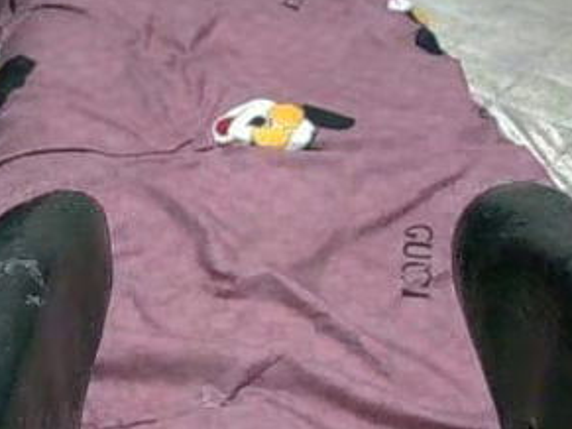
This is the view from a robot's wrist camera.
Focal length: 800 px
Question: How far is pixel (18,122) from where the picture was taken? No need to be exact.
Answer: 75 cm

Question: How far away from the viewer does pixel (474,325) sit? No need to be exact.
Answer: 10 cm

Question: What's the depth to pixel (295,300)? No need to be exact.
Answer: 57 cm

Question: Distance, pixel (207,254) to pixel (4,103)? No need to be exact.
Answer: 32 cm

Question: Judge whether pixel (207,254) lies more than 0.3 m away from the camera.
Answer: Yes

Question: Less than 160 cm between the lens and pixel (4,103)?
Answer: Yes

